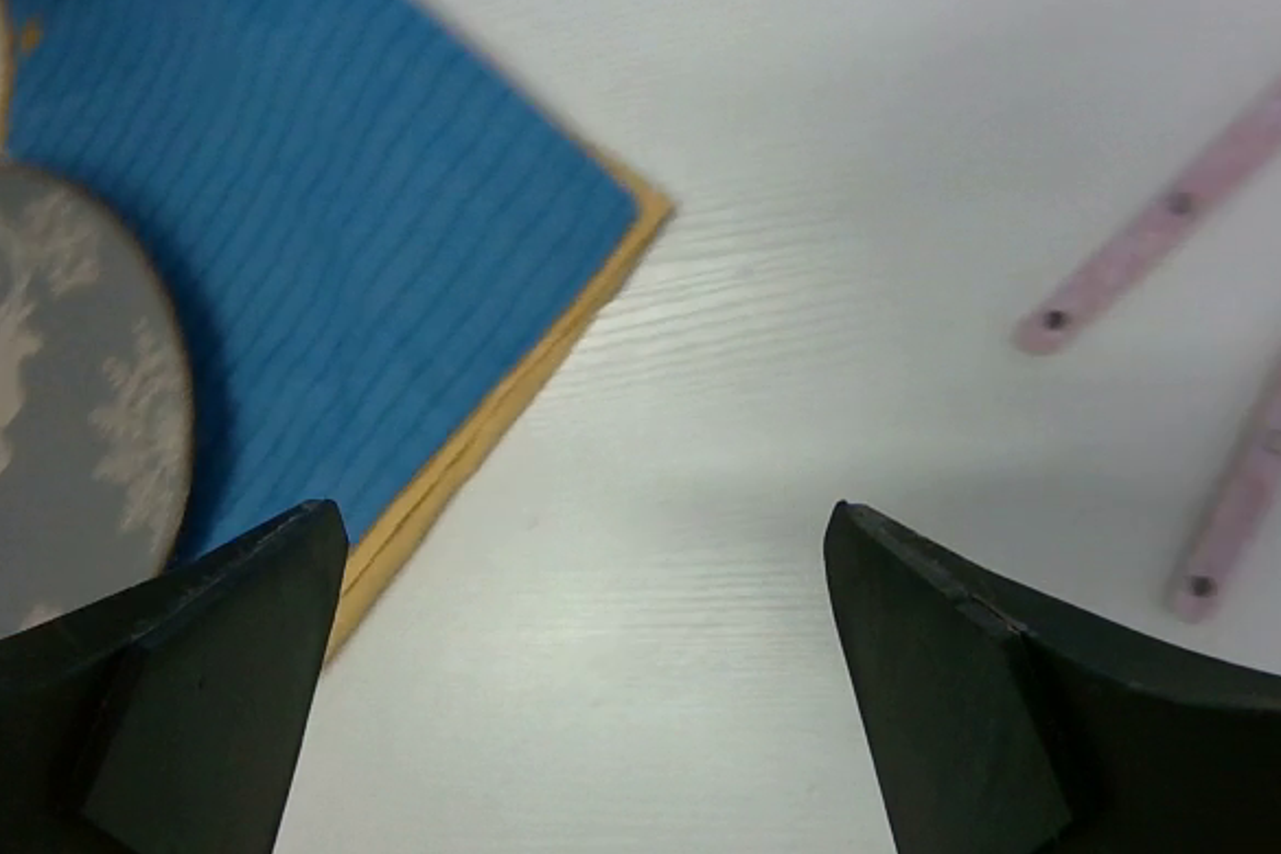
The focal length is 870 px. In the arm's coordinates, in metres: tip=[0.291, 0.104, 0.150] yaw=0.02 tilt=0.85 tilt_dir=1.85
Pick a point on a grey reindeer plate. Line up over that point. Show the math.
Grey reindeer plate: at (40, 386)
Where the gripper would land: (713, 442)
Gap right in the image ~ -0.284 m
Gap up in the image ~ 0.021 m
Image right, in the arm's axes = (cos(yaw), sin(yaw)) = (cos(0.02), sin(0.02)) = (1.000, 0.020)
Image up, in the arm's axes = (-sin(yaw), cos(yaw)) = (-0.020, 1.000)
Move = gap right * image right + gap up * image up = -0.284 * (1.000, 0.020) + 0.021 * (-0.020, 1.000) = (-0.284, 0.015) m
New position = tip + move = (0.291, 0.104) + (-0.284, 0.015) = (0.007, 0.119) m
Length of the move = sqrt((-0.284)**2 + 0.015**2) = 0.284 m
Lined up already (within 0.02 m)? 0.284 >= 0.02, so no
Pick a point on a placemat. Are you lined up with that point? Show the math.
Placemat: at (384, 248)
Where the gripper would land: (713, 442)
Gap right in the image ~ -0.119 m
Gap up in the image ~ 0.070 m
Image right, in the arm's axes = (cos(yaw), sin(yaw)) = (cos(0.02), sin(0.02)) = (1.000, 0.020)
Image up, in the arm's axes = (-sin(yaw), cos(yaw)) = (-0.020, 1.000)
Move = gap right * image right + gap up * image up = -0.119 * (1.000, 0.020) + 0.070 * (-0.020, 1.000) = (-0.120, 0.068) m
New position = tip + move = (0.291, 0.104) + (-0.120, 0.068) = (0.171, 0.172) m
Length of the move = sqrt((-0.120)**2 + 0.068**2) = 0.138 m
Lined up (within 0.02 m)? 0.138 >= 0.02, so no
